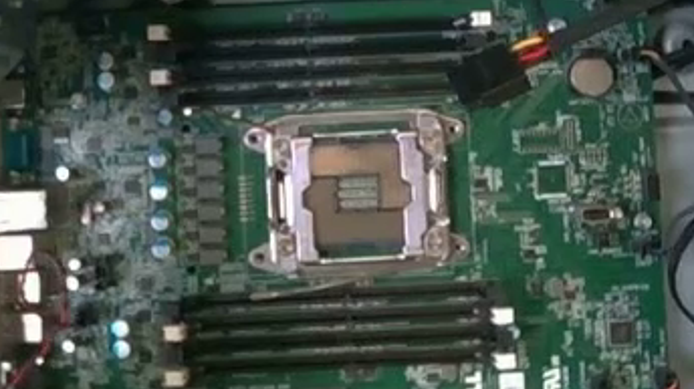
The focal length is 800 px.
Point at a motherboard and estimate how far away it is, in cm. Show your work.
Pixel: (364, 297)
Endpoints: (64, 308), (661, 287)
Size in pixels = sqrt((661 - 64)**2 + (308 - 287)**2) = 597 px
Physical size ~ 28.1 cm
Distance = focal length * physical size / size in pixels = 800 * 28.1 / 597 = 37.7 cm
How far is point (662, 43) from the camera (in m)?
0.39
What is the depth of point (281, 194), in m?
0.37
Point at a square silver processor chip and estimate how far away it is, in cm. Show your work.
Pixel: (356, 176)
Endpoints: (269, 197), (446, 191)
Size in pixels = sqrt((446 - 269)**2 + (197 - 191)**2) = 177 px
Physical size ~ 8.3 cm
Distance = focal length * physical size / size in pixels = 800 * 8.3 / 177 = 37.5 cm
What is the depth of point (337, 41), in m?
0.38
